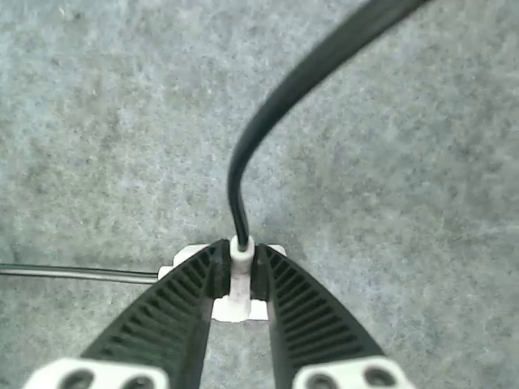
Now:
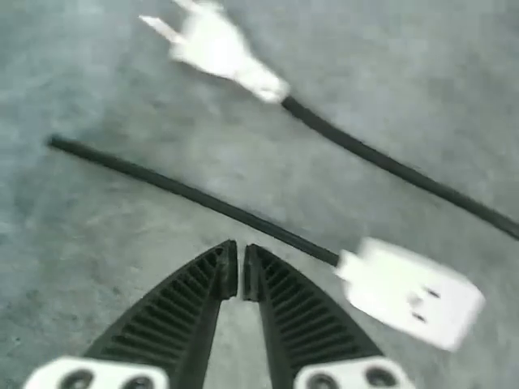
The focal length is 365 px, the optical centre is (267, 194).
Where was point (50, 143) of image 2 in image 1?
out of view
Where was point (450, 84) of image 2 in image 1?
[195, 92]
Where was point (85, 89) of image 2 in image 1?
out of view
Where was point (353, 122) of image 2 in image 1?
[133, 154]
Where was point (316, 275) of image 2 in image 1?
hidden
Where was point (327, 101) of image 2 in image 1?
[104, 146]
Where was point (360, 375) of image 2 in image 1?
on the gripper
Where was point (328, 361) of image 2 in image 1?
on the gripper
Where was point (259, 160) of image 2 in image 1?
[72, 216]
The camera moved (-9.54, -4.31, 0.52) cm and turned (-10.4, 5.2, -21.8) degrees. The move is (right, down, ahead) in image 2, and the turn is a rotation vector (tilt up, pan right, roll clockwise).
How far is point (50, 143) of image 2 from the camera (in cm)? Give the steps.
Match in image 1: out of view, so can't triangulate
Estimated depth: about 15.3 cm
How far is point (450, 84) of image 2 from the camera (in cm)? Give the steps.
Match in image 1: (195, 92)
Lens distortion: small
Without the rotation = (195, 92) rotated by (10.4, -5.2, 21.8) degrees = (215, -14)
Disparity in x = 215 - 450 = -235 px
Pixels from centre = 215 - 267 = -52 px
Depth = (focal length * move right - pixels from centre * move ahead) / disparity = (365 * (-9.54) - (-52) * 0.52) / (-235) = (-3482.1 - (-27.04)) / (-235) = -3455.06 / (-235) = 14.7 cm
